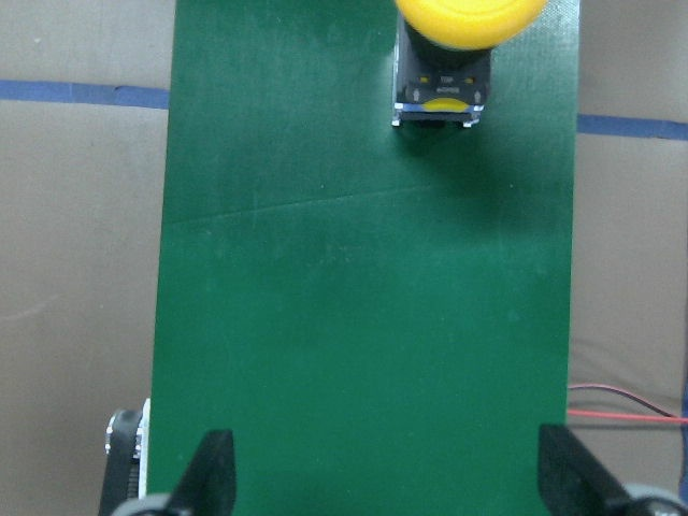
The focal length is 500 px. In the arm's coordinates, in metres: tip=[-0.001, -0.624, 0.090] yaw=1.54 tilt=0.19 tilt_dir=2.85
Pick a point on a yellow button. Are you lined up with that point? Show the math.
Yellow button: pixel (450, 42)
Where the gripper would land: (377, 423)
Error right in the picture ≈ 0.014 m
Error up in the picture ≈ 0.106 m
Picture right, in the arm's axes = (cos(yaw), sin(yaw)) = (cos(1.54), sin(1.54)) = (0.031, 1.000)
Picture up, in the arm's axes = (-sin(yaw), cos(yaw)) = (-1.000, 0.031)
Move = error right * picture right + error up * picture up = 0.014 * (0.031, 1.000) + 0.106 * (-1.000, 0.031) = (-0.106, 0.017) m
New position = tip + move = (-0.001, -0.624) + (-0.106, 0.017) = (-0.107, -0.607) m
Distance to move = sqrt((-0.106)^2 + 0.017^2) = 0.107 m
Lined up (within 0.02 m)? 0.107 >= 0.02, so no
